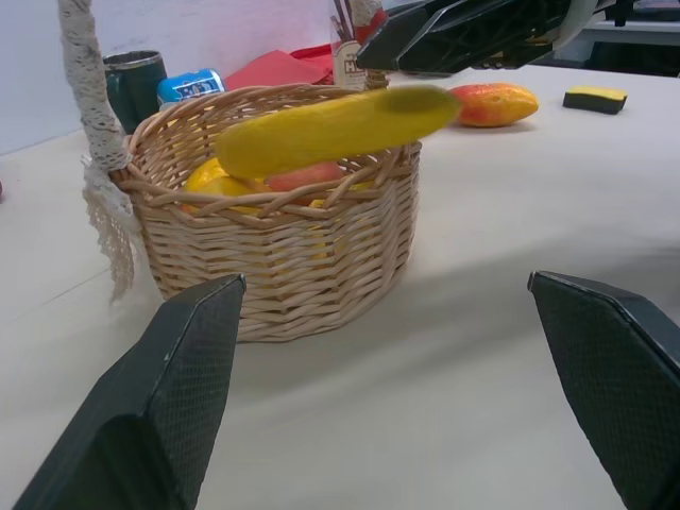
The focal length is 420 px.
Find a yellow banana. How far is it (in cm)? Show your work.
Position in the image: (329, 128)
Edges: (216, 156), (458, 101)
Size in the image = √((458 − 216)² + (156 − 101)²) = 248 px
Physical size ≈ 13.3 cm
Depth = focal length × physical size ÷ size in the image = 420 × 13.3 ÷ 248 = 22.5 cm
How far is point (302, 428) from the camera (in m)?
0.208
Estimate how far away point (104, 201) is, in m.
0.195
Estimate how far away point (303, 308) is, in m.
0.240
